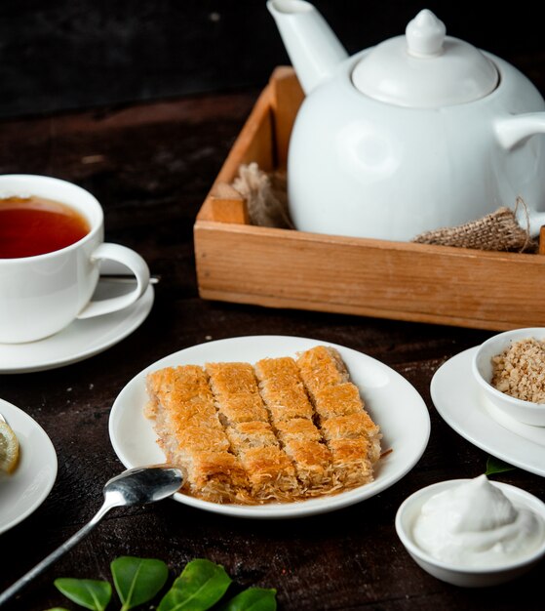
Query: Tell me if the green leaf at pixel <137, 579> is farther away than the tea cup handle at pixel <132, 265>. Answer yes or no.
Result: no
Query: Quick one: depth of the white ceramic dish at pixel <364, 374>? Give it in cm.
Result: About 85.1 centimeters.
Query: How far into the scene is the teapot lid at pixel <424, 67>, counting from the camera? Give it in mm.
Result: It's roughly 906 millimeters from the lens.
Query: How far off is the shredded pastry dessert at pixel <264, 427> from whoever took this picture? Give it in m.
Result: Around 0.789 meters.
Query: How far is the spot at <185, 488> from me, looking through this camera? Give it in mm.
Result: Approximately 757 millimeters.
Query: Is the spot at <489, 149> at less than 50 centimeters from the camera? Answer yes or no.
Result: no
